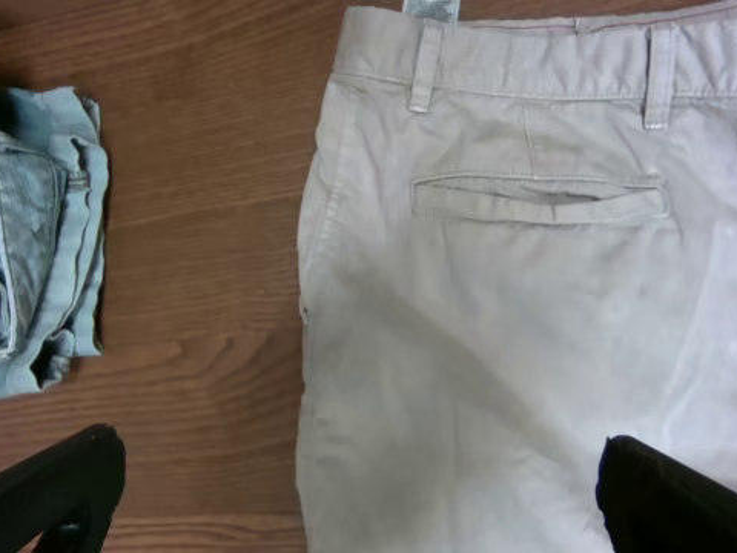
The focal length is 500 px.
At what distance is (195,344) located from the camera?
1.145 feet

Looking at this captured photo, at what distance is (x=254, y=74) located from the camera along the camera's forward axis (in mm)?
346

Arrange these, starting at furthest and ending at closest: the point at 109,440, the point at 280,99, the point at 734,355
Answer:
the point at 280,99
the point at 734,355
the point at 109,440

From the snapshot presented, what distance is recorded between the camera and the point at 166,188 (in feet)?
1.17

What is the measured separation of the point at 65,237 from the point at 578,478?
0.38 m

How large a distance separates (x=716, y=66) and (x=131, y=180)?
0.39m

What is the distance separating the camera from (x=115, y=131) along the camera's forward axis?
0.36 metres

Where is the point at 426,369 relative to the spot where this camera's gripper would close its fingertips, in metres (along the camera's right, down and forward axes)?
(0.039, 0.026, 0.228)

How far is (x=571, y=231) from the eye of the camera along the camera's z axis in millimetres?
310

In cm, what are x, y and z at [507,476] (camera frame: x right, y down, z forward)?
(8.7, 12.6, 31.3)

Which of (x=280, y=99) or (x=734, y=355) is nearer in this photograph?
(x=734, y=355)

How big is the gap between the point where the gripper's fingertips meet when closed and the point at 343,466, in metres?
0.25

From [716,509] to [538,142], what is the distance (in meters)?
0.28

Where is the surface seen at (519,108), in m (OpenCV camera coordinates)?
(0.096, -0.107, 0.317)

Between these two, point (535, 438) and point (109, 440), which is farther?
point (535, 438)

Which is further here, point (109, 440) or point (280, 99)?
point (280, 99)

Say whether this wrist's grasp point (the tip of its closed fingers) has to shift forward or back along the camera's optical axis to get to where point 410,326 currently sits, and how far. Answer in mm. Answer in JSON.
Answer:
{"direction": "forward", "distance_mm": 230}

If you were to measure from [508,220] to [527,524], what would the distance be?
0.19 meters

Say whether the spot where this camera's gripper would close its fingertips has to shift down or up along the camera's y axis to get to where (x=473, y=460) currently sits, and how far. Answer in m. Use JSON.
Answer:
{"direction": "down", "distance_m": 0.083}

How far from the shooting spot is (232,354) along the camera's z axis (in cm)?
34.4

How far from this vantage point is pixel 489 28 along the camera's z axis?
0.32 metres

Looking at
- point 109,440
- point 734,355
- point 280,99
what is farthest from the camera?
point 280,99

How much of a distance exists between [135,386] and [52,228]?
124 millimetres

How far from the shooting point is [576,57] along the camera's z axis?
1.021 feet

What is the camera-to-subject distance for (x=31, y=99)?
0.35m

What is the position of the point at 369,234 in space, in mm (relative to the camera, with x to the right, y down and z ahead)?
(0, -28, 331)

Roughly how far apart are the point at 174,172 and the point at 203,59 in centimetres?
8.3
